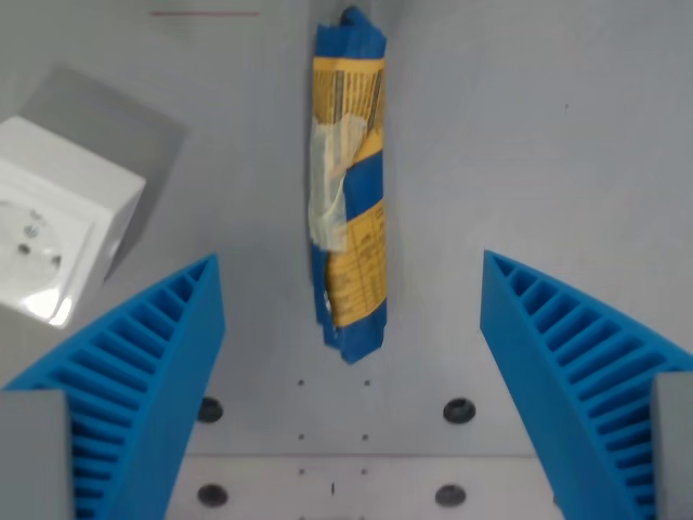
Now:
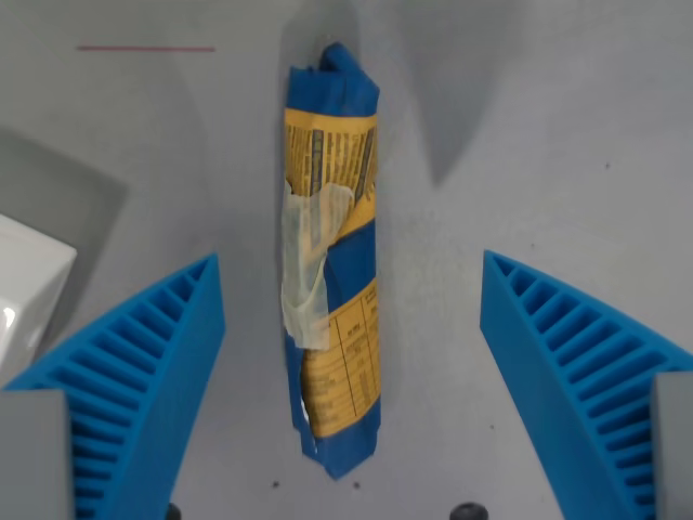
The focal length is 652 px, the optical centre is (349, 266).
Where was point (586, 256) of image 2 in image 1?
[555, 183]
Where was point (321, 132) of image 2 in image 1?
[342, 72]
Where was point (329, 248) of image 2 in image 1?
[347, 170]
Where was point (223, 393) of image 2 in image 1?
[259, 301]
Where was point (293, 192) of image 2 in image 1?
[320, 122]
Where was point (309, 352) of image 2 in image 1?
[331, 254]
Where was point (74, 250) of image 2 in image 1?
[144, 180]
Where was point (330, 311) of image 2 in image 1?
[348, 220]
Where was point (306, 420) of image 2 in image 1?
[328, 310]
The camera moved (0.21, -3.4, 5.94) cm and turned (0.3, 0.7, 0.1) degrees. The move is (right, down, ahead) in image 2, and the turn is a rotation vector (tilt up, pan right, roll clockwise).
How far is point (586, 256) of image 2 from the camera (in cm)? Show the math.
Same point in image 1: (555, 183)
Lens distortion: small
Without the rotation = (555, 183) rotated by (-0.3, -0.7, -0.1) degrees = (546, 186)
Disparity in y = 186 - 256 = -70 px
Pixels from centre = 186 - 266 = -80 px
Depth = (focal length · move down - pixels from centre · move ahead) / disparity = (652 · (-3.4) - (-80) · 5.94) / (-70) = (-2216.8 - (-475.2)) / (-70) = -1741.6 / (-70) = 24.9 cm
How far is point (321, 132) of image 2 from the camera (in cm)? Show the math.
Same point in image 1: (342, 72)
Lens distortion: small
Without the rotation = (342, 72) rotated by (-0.3, -0.7, -0.1) degrees = (334, 76)
Disparity in y = 76 - 132 = -56 px
Pixels from centre = 76 - 266 = -190 px
Depth = (focal length · move down - pixels from centre · move ahead) / disparity = (652 · (-3.4) - (-190) · 5.94) / (-56) = (-2216.8 - (-1128.6)) / (-56) = -1088.2 / (-56) = 19.4 cm
